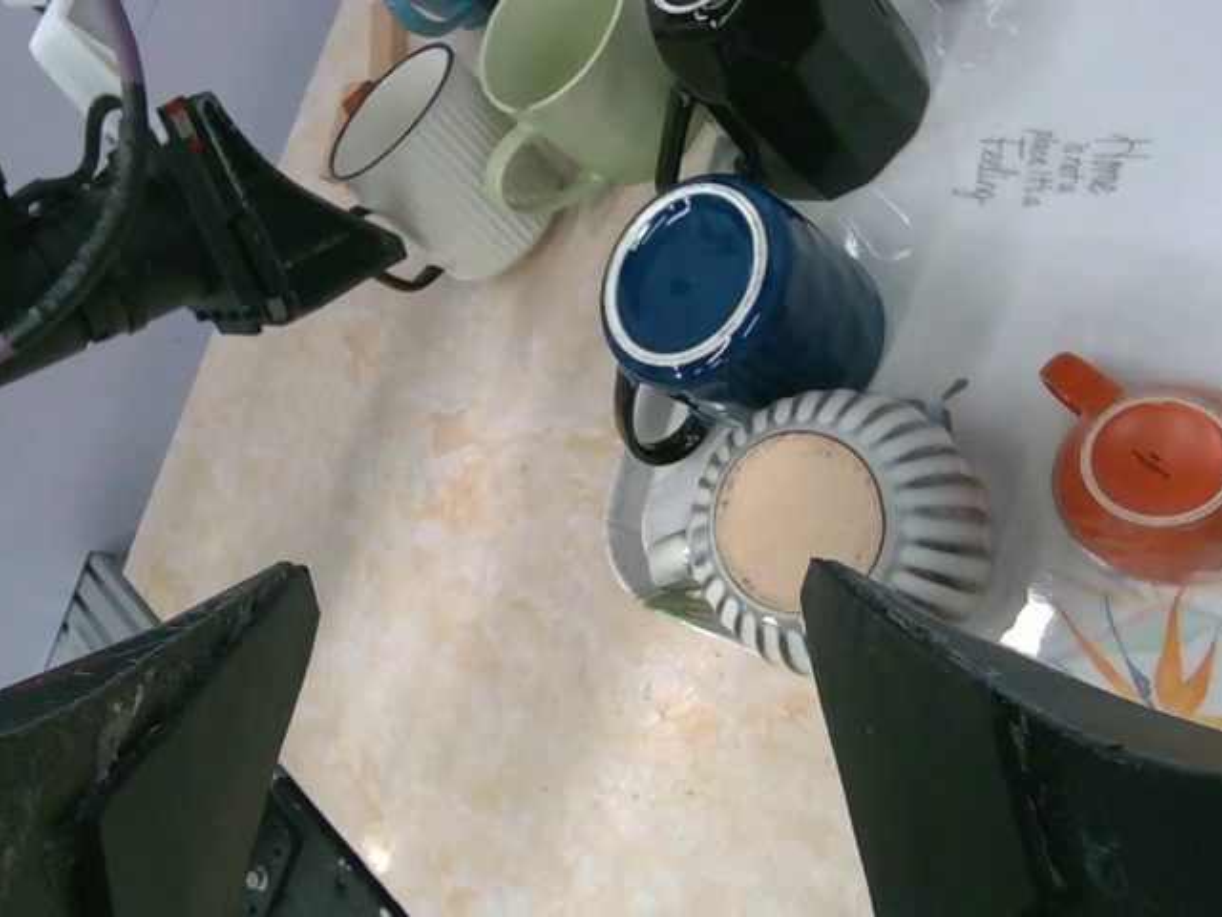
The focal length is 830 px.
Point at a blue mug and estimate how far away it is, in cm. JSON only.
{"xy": [736, 287], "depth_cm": 28.8}
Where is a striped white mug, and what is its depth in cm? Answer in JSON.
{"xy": [829, 516], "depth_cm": 26.0}
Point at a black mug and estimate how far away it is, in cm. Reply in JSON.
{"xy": [793, 58], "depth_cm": 29.6}
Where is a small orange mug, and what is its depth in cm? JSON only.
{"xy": [1173, 469], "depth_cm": 22.8}
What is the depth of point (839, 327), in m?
0.311
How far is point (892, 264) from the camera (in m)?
0.344
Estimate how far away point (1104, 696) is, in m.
0.088
